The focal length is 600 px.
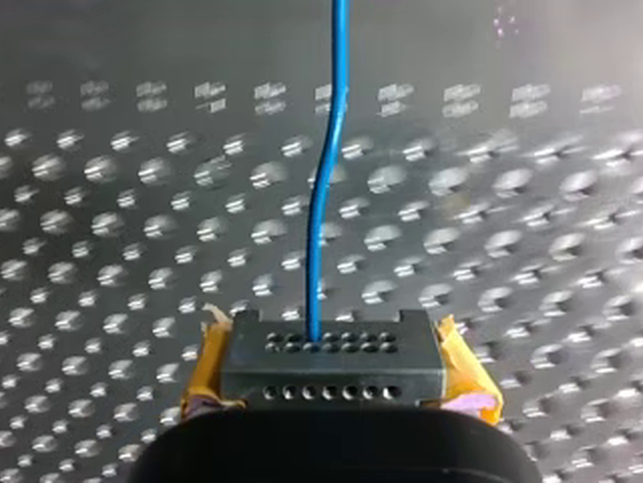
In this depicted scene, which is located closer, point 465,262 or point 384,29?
point 384,29

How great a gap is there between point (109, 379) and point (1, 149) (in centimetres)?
9.6

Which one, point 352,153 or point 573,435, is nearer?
point 352,153

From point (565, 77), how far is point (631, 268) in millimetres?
65

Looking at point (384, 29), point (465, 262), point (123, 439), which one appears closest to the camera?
point (384, 29)

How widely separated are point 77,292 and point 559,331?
0.176 m

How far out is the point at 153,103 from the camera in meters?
0.202

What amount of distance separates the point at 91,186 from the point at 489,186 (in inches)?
5.38

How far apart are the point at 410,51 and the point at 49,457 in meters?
0.223

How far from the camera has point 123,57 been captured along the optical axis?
0.198 m

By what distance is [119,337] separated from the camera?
9.24 inches

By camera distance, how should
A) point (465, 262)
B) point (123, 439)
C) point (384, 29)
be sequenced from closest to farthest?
point (384, 29)
point (465, 262)
point (123, 439)

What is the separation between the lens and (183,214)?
0.213 m

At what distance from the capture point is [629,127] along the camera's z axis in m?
0.182

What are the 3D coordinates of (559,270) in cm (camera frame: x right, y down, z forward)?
(7.8, 1.0, 19.9)

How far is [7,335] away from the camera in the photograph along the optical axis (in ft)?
0.803

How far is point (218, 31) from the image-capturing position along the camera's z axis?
0.191m

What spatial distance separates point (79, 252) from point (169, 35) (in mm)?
87

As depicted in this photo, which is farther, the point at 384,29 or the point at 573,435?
the point at 573,435

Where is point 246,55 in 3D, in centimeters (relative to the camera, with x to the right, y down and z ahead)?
(-2.4, -5.8, 19.2)

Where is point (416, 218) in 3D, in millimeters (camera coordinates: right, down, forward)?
(32, -8, 201)

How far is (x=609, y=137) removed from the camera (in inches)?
7.22

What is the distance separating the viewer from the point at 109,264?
22.4cm
